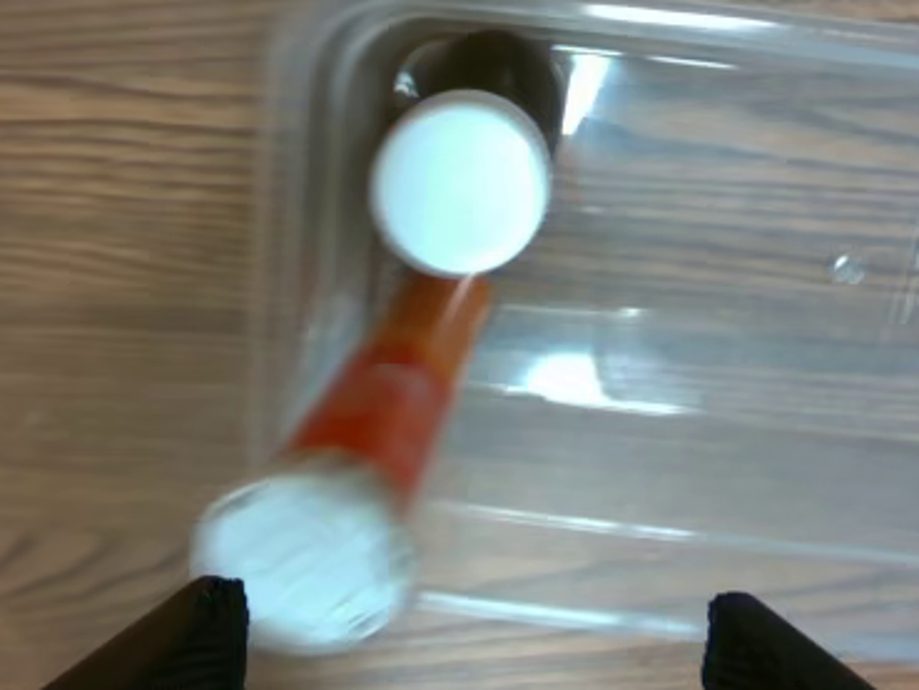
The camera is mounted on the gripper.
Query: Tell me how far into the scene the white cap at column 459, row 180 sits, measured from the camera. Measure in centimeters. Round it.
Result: 13 cm.
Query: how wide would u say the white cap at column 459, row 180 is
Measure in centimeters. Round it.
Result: 3 cm.
